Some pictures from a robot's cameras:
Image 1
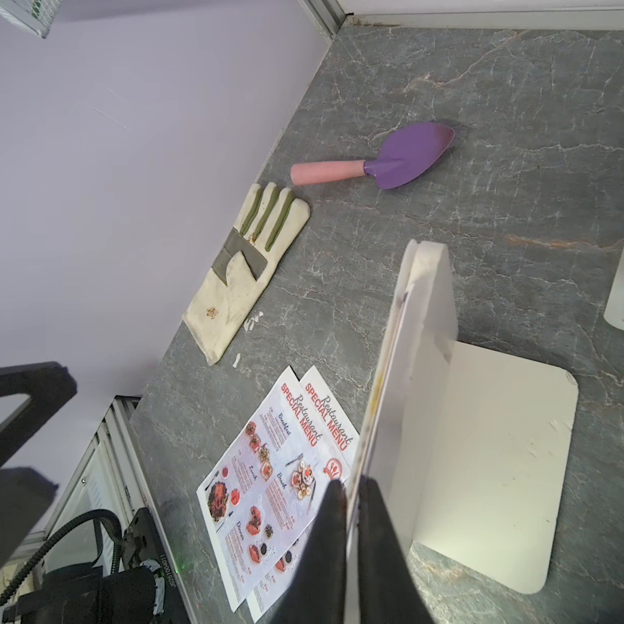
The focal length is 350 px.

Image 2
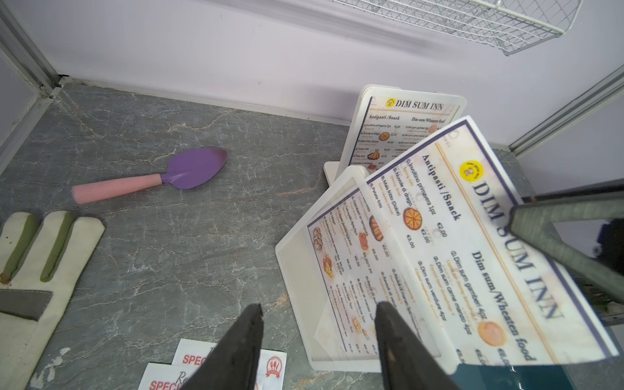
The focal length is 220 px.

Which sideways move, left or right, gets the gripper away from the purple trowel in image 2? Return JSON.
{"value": "right"}
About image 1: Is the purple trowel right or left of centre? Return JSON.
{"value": "right"}
